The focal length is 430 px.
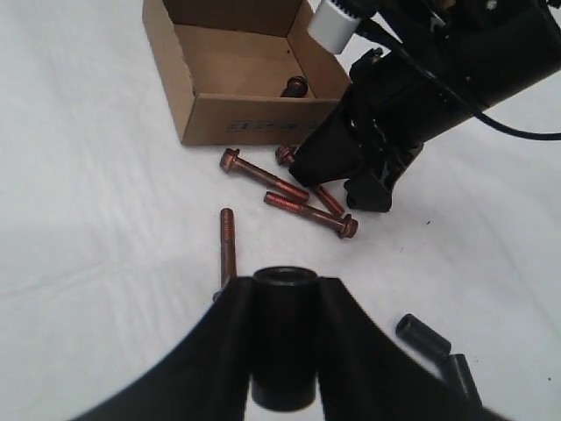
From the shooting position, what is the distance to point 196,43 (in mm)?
395

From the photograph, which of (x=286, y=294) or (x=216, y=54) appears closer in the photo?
(x=286, y=294)

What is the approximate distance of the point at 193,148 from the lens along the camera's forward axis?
0.327 meters

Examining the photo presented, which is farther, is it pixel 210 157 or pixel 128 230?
pixel 210 157

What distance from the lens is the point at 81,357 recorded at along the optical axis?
8.80 inches

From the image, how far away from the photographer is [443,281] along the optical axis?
34.9 centimetres

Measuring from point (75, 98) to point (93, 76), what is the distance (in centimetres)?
2.7

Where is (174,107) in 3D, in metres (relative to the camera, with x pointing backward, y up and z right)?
(-0.328, 0.064, -0.080)

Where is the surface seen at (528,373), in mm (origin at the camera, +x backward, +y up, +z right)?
(-329, -137, 186)

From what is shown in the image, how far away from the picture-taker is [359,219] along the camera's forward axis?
1.154 ft

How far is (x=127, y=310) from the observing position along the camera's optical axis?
9.64 inches

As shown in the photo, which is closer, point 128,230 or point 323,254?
point 128,230

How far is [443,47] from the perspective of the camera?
22.2cm

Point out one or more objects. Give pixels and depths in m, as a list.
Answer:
- upright black sleeve [283, 338]: 0.105 m

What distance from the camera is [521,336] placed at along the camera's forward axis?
0.348 m

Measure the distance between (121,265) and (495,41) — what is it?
0.234 meters

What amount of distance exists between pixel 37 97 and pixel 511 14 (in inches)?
11.48

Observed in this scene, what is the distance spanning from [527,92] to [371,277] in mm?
448
